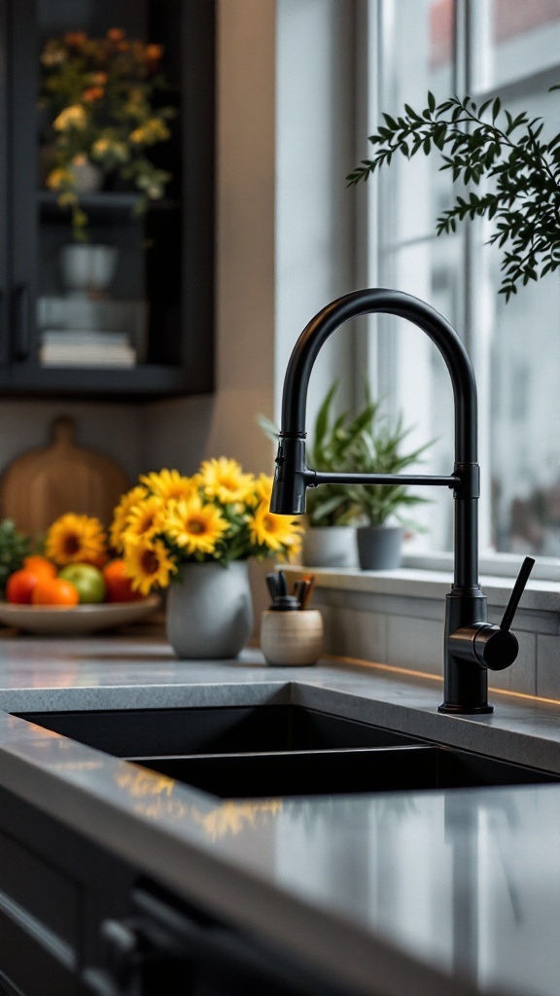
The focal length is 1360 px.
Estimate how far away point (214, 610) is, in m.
2.168
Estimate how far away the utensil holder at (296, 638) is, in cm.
204.7
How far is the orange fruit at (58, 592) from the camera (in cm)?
257.4
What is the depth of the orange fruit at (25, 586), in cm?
260.2
